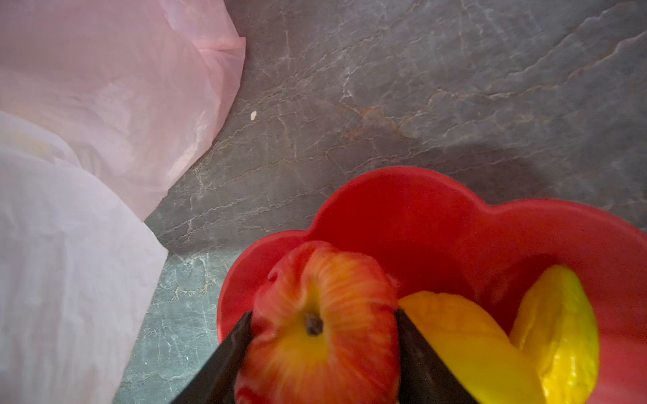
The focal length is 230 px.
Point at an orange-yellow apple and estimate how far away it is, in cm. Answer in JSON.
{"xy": [322, 355], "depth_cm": 7.3}
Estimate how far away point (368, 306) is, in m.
0.08
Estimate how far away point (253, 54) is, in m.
0.20
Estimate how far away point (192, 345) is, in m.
0.20
